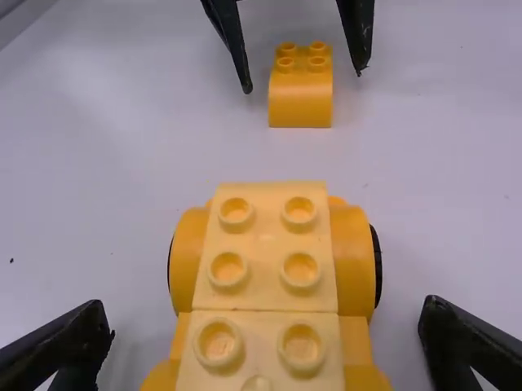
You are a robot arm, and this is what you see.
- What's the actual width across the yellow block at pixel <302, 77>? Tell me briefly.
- The yellow block at pixel <302, 77>: about 1.2 inches.
